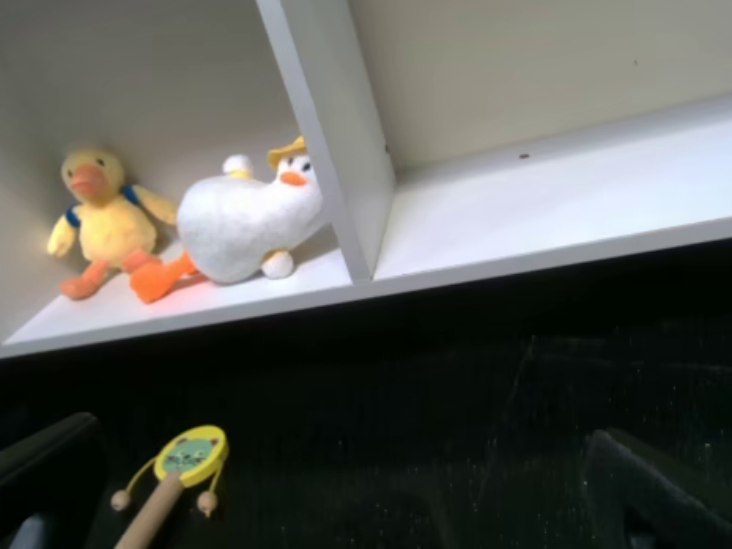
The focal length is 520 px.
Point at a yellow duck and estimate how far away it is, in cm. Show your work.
Pixel: (118, 236)
Endpoints: (58, 219), (156, 237)
Apparent size = sqrt((156 - 58)^2 + (237 - 219)^2) = 100 px
True size ≈ 8.8 cm
Distance from the camera = focal length * true size / apparent size = 520 * 8.8 / 100 = 45.8 cm
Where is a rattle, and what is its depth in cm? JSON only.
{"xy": [191, 456], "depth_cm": 34.3}
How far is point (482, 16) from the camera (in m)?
0.414
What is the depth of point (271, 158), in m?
0.365
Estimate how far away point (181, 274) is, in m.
0.392
